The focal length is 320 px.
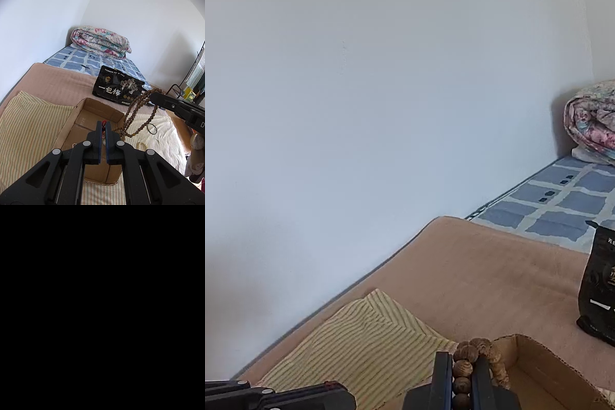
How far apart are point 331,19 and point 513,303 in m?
0.57

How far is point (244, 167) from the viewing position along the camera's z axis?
44.3cm

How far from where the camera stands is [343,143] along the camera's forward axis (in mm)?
555

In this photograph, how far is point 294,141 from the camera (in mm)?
493

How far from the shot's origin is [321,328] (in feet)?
1.62

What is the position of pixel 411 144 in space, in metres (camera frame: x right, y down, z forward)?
(0.001, -0.127, 0.655)

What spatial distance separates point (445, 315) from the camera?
465 millimetres

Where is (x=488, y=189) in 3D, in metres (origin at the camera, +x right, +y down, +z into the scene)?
(0.212, -0.047, 0.856)

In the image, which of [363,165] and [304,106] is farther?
[363,165]

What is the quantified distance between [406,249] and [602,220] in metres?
0.45

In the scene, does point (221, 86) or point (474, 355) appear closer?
point (474, 355)

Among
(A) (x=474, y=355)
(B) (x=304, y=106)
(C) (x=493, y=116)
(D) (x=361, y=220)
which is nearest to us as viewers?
(A) (x=474, y=355)

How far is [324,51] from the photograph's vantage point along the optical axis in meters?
0.49

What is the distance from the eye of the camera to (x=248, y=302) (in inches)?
18.52

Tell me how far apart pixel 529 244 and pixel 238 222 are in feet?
1.72

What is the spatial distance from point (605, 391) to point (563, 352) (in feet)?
0.28

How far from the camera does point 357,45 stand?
527 millimetres

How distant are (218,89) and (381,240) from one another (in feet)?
1.40

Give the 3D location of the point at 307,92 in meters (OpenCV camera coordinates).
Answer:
(-0.171, -0.191, 0.489)

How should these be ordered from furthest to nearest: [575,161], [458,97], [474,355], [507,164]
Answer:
[575,161], [507,164], [458,97], [474,355]

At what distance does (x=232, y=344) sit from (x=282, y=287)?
140 mm

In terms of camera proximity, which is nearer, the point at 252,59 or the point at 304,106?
the point at 252,59

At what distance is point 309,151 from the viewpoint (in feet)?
1.69
